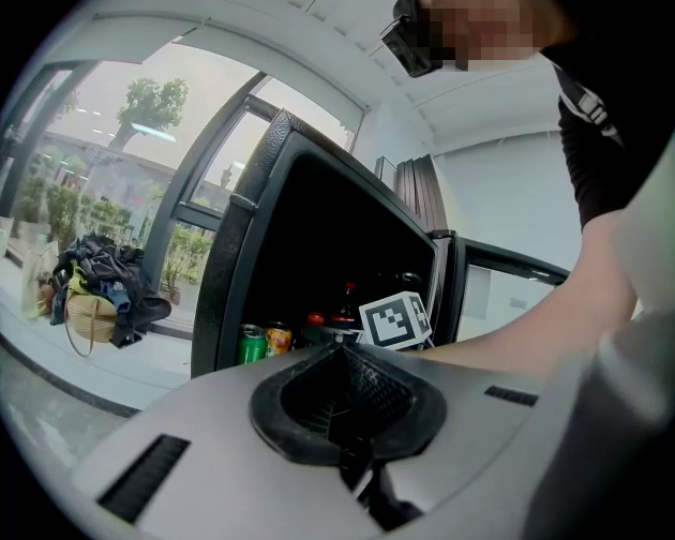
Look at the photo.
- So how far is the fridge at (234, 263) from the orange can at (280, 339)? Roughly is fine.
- 228 millimeters
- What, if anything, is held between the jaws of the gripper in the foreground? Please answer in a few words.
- Nothing visible.
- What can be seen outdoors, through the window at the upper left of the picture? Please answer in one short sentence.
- It is a leafy green tree.
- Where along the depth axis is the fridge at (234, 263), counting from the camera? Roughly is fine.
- 108 millimeters
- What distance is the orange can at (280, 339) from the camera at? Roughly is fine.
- 287 millimeters
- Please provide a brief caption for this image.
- Wrist-camera view of an open mini fridge
